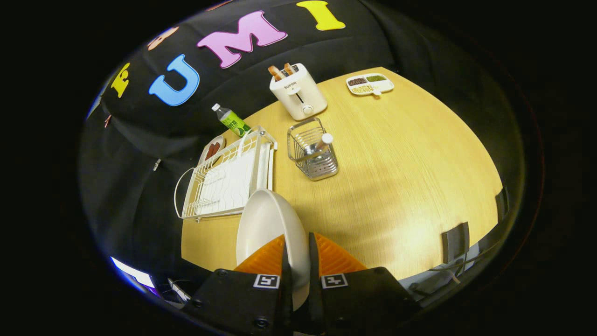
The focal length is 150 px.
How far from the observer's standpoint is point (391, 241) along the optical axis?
0.197 m

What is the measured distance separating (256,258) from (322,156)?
20.5 centimetres

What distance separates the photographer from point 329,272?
0.244ft

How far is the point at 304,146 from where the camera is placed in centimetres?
32.6

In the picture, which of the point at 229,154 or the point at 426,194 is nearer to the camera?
the point at 426,194

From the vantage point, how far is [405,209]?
0.211 metres

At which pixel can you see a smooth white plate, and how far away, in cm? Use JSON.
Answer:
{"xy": [268, 228], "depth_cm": 21.5}

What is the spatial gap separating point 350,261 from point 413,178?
22.7cm

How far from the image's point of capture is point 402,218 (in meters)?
0.205

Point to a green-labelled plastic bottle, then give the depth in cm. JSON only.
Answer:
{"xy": [232, 120], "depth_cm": 46.6}

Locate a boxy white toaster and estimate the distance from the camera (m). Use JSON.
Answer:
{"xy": [299, 92], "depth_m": 0.350}

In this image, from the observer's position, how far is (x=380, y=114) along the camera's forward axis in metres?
0.329

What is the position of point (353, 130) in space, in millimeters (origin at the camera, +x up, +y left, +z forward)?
(121, -124, 344)

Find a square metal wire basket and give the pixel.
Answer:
(313, 149)

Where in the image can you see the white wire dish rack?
(224, 179)

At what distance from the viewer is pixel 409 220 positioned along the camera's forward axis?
0.198 meters

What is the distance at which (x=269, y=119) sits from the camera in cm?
55.6

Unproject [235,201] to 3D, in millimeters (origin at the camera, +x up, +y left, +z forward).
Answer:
(-92, 193, 407)

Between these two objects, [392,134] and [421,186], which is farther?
[392,134]

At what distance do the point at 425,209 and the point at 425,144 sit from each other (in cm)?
15.6

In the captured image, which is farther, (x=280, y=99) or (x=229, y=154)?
(x=229, y=154)

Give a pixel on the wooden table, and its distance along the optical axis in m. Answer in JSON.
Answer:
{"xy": [397, 186], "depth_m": 0.236}

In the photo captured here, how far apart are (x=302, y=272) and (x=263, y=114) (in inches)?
26.17
